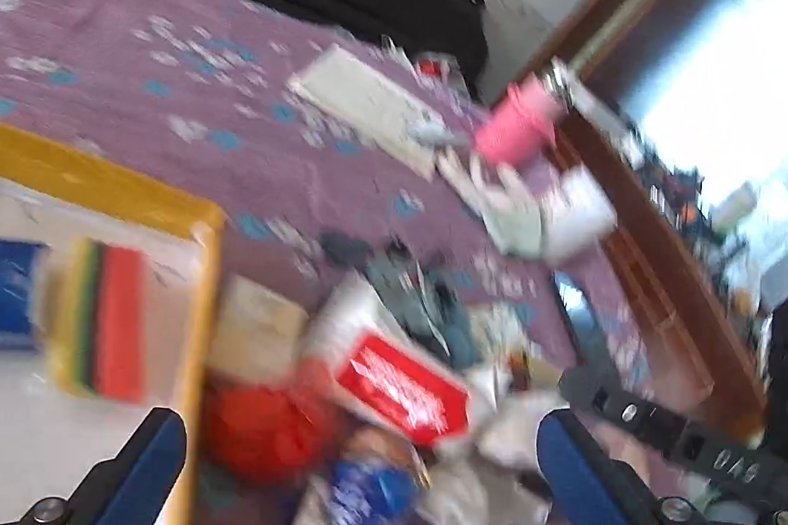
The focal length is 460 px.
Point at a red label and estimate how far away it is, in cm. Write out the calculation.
Position in the image: (387, 379)
Edges: (348, 357), (464, 431)
Apparent span = √((464 − 348)² + (431 − 357)²) = 138 px
Real span ≈ 7.8 cm
Distance from the camera = focal length × real span ÷ apparent span = 460 × 7.8 ÷ 138 = 26.0 cm
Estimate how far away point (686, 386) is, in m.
0.866
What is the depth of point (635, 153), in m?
1.120
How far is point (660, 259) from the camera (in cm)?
97.7
